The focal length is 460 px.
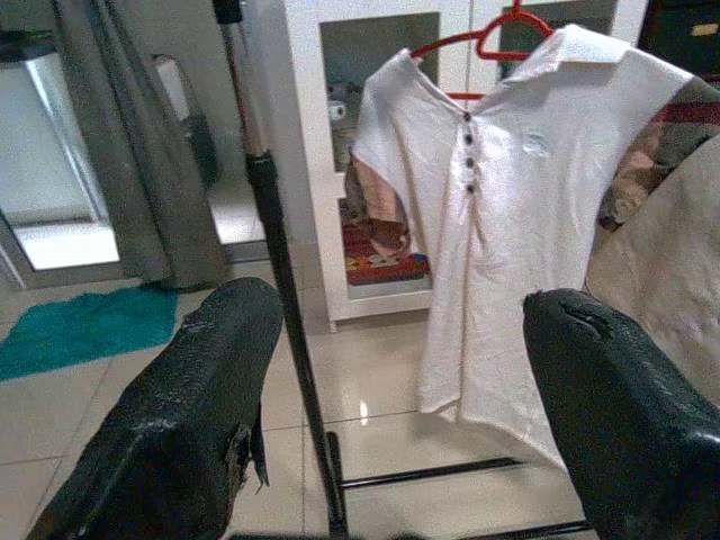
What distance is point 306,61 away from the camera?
2.915 ft

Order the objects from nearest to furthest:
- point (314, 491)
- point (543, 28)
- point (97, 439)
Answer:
point (97, 439) < point (543, 28) < point (314, 491)

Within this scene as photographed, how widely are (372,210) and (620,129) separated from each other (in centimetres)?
28.8

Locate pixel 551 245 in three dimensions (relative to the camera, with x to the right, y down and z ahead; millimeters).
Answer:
(213, -32, 513)

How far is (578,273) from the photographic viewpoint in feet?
1.70

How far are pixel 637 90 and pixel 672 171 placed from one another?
8.8 centimetres

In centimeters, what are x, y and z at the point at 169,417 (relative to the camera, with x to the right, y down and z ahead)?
(-2.6, 1.9, 6.0)

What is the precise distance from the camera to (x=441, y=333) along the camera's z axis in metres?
0.60

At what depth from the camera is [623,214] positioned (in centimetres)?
48.4

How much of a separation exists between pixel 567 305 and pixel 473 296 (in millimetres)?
474

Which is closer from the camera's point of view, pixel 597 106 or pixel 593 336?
pixel 593 336

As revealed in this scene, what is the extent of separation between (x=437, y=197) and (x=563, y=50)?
201 millimetres

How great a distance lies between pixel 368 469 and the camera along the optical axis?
943 mm

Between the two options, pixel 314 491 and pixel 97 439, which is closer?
pixel 97 439

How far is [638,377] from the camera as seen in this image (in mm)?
67

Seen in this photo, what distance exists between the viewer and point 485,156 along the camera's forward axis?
0.48 meters

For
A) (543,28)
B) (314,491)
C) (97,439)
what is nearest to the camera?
(97,439)

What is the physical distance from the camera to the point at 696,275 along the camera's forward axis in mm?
415

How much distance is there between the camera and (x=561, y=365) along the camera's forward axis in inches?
3.28

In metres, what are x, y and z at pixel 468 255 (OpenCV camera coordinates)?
(0.124, -0.021, 0.536)

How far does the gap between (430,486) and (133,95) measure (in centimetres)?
111.3

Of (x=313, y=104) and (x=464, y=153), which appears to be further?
(x=313, y=104)

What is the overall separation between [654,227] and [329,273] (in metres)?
0.83
